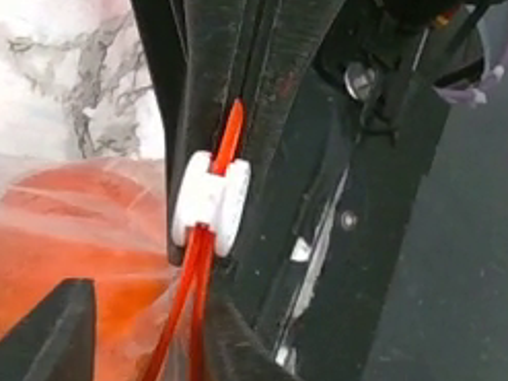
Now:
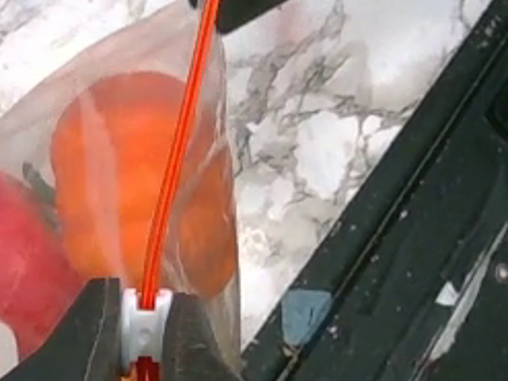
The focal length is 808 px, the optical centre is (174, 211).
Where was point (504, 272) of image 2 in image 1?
[350, 219]
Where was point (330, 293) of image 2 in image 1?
hidden
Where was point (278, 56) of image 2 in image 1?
[105, 33]
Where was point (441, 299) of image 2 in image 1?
[295, 256]
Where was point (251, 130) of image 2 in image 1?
[89, 116]
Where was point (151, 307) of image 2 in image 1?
moved
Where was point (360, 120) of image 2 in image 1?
hidden
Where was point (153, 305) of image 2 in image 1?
moved
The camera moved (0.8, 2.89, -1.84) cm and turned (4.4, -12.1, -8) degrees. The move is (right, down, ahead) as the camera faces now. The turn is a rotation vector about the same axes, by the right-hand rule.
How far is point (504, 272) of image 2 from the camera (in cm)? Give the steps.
In image 1: (350, 219)
Lens distortion: small
With the camera's turn undone = (350, 219) rotated by (-4.4, 12.1, 8) degrees = (534, 323)
Disparity in y = 323 − 272 = 51 px
Pixels from centre = 323 − 211 = 112 px
Depth = (focal length × move down − pixels from centre × move ahead) / disparity = (808 × 2.89 − 112 × (-1.84)) / 51 = (2335.12 − (-206.08)) / 51 = 2541.2 / 51 = 49.8 cm
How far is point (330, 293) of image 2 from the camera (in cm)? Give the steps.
In image 1: hidden, so can't triangulate
Depth ≈ 45.9 cm
